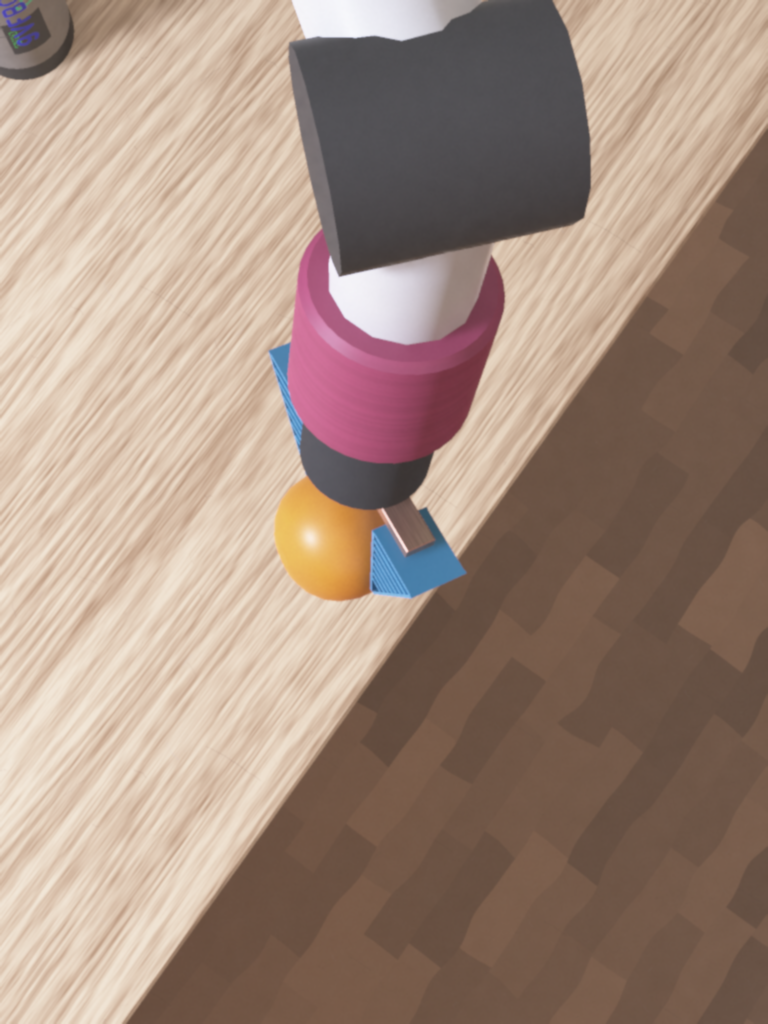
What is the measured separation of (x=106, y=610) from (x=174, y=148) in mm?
283

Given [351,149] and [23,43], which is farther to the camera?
[23,43]

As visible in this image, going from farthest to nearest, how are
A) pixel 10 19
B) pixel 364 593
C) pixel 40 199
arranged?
pixel 40 199, pixel 10 19, pixel 364 593

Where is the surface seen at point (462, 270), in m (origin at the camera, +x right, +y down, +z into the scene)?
(0.024, -0.075, 0.401)

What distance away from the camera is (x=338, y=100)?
345 millimetres

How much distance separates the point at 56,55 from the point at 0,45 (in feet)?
0.137

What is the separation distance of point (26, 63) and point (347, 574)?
398 millimetres

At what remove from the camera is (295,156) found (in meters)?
0.787

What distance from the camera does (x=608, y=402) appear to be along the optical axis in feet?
5.568

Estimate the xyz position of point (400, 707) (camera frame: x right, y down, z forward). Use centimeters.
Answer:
(2.1, 24.8, 163.5)

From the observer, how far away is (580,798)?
1.629 metres

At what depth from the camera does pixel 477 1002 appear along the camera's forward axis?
1.592 m

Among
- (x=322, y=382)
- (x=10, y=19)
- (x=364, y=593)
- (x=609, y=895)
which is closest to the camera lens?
(x=322, y=382)

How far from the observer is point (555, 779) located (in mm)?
1631

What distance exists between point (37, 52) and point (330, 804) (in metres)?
1.076

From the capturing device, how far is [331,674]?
29.42 inches

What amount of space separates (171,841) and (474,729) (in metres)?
0.938

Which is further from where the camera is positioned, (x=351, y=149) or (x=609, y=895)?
(x=609, y=895)

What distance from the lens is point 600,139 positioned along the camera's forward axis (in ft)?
2.612

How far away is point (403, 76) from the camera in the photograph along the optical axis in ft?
1.139

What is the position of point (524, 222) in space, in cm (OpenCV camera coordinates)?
(4.1, -8.4, 37.2)

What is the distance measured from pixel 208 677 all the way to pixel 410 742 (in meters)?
0.917
